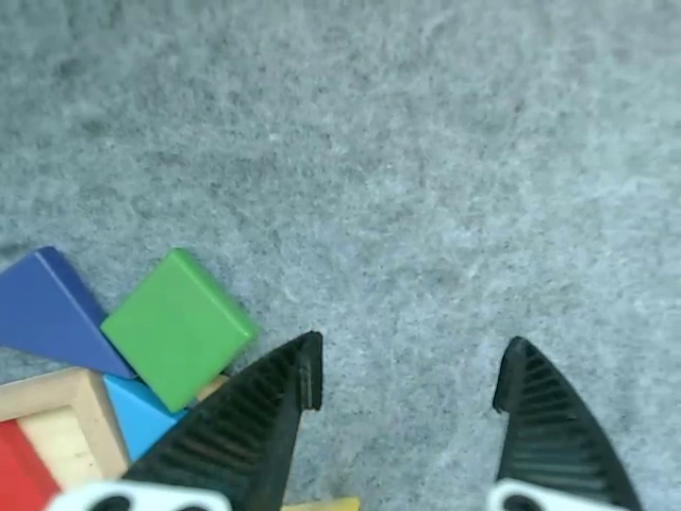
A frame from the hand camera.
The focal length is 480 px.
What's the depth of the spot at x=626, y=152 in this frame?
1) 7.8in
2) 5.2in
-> 2
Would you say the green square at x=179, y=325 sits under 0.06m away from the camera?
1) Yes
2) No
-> 2
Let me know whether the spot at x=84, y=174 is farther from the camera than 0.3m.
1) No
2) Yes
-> 1
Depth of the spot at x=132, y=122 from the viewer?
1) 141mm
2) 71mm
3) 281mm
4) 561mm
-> 1
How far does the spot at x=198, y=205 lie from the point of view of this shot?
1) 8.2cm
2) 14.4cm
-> 2
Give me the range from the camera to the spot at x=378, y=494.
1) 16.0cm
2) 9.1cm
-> 1
